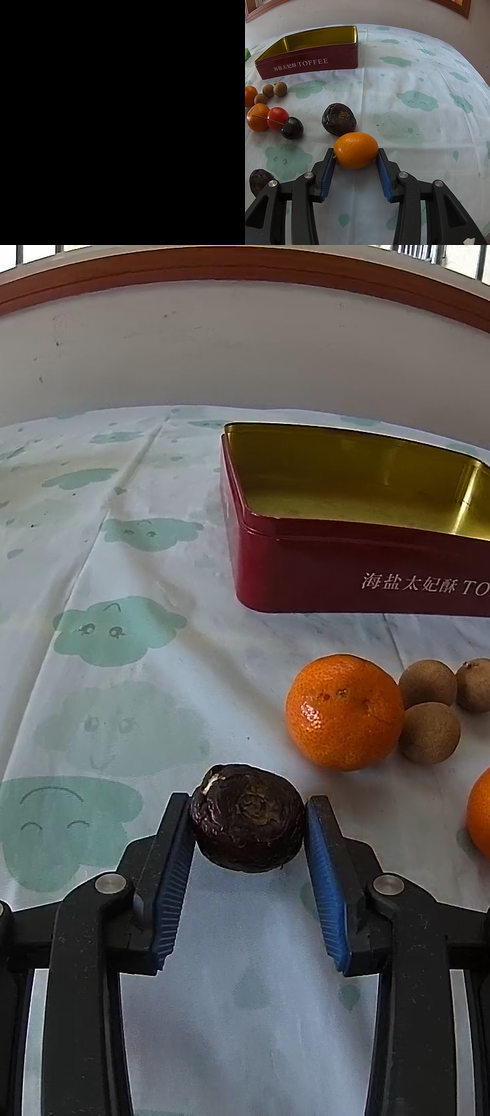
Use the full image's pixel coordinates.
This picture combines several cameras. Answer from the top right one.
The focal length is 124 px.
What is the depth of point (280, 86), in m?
0.170
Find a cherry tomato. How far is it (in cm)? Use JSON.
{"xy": [278, 118], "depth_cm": 13.2}
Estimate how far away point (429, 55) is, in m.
0.281
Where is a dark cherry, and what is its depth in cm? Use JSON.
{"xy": [292, 127], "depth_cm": 12.6}
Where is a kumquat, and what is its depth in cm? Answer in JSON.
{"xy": [356, 150], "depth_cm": 9.8}
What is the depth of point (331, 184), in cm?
10.9
